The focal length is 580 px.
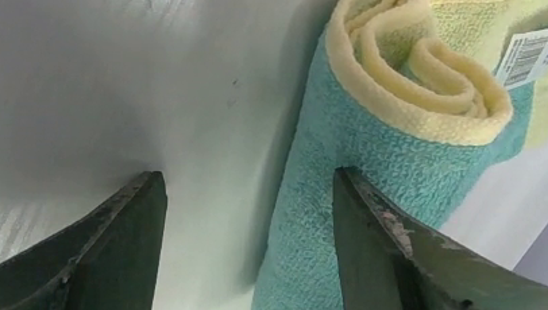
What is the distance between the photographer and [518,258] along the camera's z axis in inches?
27.34

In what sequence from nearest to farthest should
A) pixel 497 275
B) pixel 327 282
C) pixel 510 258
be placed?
pixel 497 275, pixel 327 282, pixel 510 258

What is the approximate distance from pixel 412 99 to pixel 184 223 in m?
0.075

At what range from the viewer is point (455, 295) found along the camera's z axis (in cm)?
7.3

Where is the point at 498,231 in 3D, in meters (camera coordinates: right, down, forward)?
(0.192, 0.064, 0.515)

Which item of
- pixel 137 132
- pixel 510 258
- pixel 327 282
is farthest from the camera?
pixel 510 258

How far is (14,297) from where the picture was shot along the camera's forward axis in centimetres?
7.1

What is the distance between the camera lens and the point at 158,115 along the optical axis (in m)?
0.135

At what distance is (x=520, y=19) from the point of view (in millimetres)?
197

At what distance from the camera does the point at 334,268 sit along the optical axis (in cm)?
17.6

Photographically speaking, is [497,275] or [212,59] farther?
[212,59]

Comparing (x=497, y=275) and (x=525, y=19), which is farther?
(x=525, y=19)

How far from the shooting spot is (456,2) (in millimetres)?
163

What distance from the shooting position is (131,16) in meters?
0.113

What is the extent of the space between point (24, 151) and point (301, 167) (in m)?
0.076

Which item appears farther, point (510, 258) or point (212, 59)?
point (510, 258)

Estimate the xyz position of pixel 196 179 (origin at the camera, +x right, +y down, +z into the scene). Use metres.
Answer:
(-0.022, 0.007, 0.162)

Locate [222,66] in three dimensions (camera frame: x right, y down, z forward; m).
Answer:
(-0.013, -0.022, 0.140)

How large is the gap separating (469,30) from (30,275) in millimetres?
142

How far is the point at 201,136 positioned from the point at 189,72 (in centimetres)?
2.3

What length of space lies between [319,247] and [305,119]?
4.0 cm

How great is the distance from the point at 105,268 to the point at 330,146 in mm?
76

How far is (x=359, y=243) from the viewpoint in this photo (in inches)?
4.25
